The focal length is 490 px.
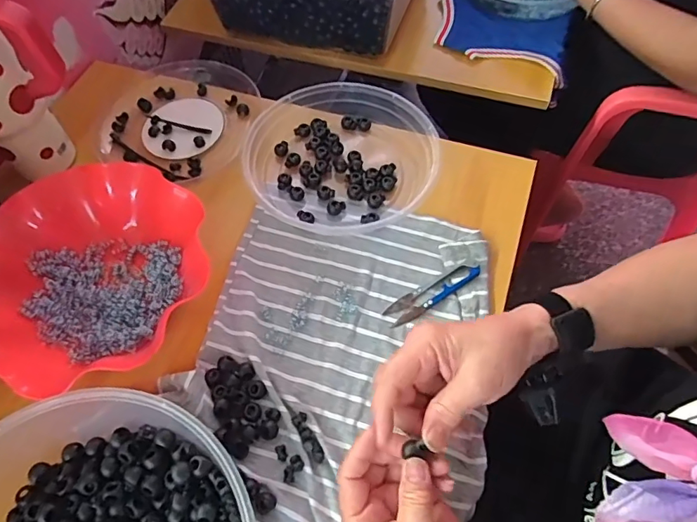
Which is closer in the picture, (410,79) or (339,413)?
(339,413)

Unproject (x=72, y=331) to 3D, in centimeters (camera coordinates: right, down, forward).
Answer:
(-26.0, 6.6, 45.2)

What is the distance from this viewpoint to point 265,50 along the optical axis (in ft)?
2.422

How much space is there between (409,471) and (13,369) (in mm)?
346

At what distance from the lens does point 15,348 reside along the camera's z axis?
43.0 cm

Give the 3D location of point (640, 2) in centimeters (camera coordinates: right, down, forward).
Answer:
(35.3, -31.5, 60.7)

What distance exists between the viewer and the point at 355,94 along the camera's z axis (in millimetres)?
568

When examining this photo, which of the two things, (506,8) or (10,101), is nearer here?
(10,101)

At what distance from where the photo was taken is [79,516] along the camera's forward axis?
0.341 m

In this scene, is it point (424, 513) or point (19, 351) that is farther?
point (19, 351)

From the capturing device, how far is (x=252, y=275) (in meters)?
0.485

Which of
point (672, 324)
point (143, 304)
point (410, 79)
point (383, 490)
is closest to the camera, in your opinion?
point (383, 490)

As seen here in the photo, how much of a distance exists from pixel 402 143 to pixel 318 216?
0.134 metres

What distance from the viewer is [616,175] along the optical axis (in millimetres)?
822

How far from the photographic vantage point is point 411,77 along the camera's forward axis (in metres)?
0.695

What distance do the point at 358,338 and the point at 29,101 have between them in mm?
402

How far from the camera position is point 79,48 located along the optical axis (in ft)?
2.073

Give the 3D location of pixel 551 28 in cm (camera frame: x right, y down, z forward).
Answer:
(29.4, -33.9, 72.2)

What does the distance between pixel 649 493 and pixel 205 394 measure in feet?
1.036

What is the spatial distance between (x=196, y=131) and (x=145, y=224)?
145mm

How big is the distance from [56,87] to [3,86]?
0.148 feet

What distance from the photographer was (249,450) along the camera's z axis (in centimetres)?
40.6

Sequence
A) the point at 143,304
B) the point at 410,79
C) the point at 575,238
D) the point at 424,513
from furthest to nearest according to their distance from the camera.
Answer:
the point at 575,238, the point at 410,79, the point at 143,304, the point at 424,513
